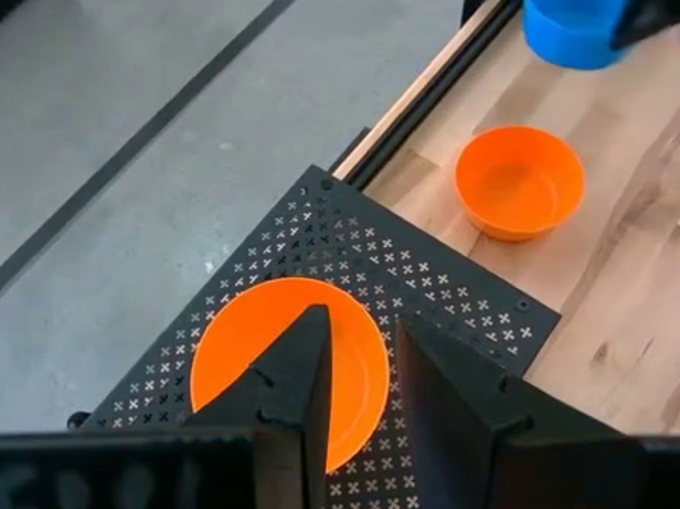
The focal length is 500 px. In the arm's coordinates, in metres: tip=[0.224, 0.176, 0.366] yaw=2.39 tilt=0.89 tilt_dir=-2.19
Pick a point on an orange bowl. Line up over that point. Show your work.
Orange bowl: at (357, 366)
Where the gripper would land: (402, 479)
Error right in the picture ≈ -0.020 m
Error up in the picture ≈ 0.046 m
Picture right, in the arm's axes = (cos(yaw), sin(yaw)) = (cos(2.39), sin(2.39)) = (-0.731, 0.683)
Picture up, in the arm's axes = (-sin(yaw), cos(yaw)) = (-0.683, -0.731)
Move = error right × picture right + error up × picture up = -0.020 × (-0.731, 0.683) + 0.046 × (-0.683, -0.731) = (-0.017, -0.047) m
New position = tip + move = (0.224, 0.176) + (-0.017, -0.047) = (0.207, 0.129) m
Distance to move = √((-0.017)² + (-0.047)²) = 0.050 m
Lined up already (within 0.02 m)? 0.050 ≥ 0.02, so no
